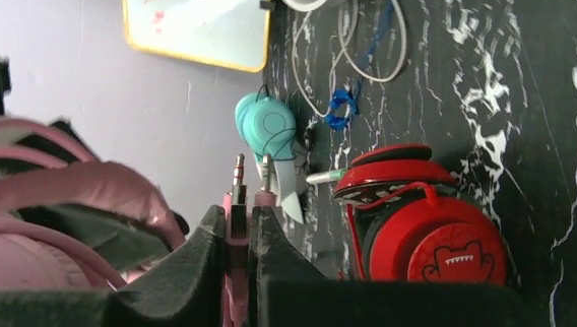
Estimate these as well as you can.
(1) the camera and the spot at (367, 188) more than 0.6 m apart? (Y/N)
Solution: N
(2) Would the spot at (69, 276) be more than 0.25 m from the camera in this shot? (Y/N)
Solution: N
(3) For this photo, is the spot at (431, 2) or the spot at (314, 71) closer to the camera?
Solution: the spot at (431, 2)
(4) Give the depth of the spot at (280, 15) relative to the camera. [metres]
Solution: 0.708 m
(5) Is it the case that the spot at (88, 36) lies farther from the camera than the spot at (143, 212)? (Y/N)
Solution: Y
